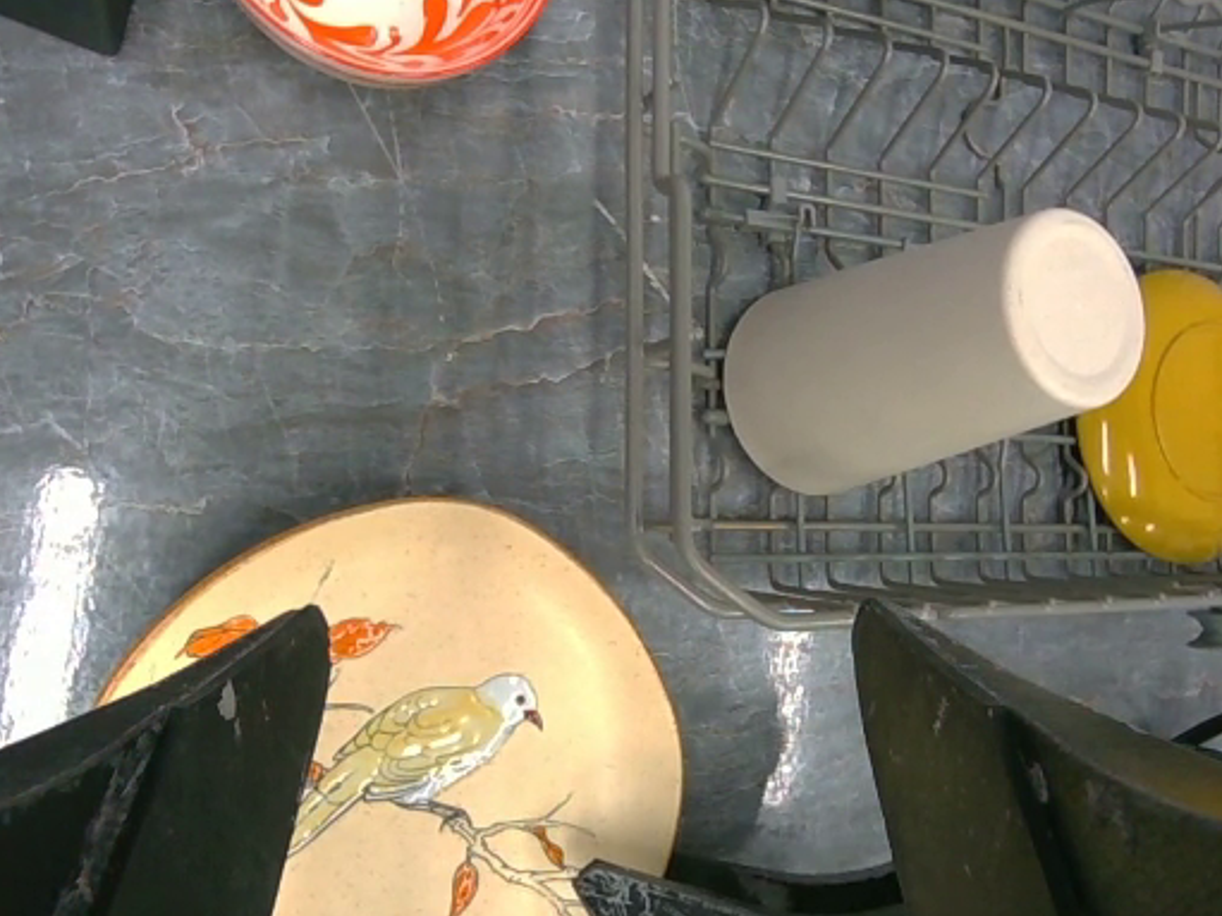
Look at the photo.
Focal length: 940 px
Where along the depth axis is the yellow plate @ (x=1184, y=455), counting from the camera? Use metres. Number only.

0.456

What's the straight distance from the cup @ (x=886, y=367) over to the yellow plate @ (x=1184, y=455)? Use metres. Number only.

0.249

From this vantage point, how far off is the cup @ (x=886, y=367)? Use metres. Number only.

0.303

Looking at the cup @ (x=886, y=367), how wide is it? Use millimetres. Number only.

69

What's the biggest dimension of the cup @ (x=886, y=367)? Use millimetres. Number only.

145

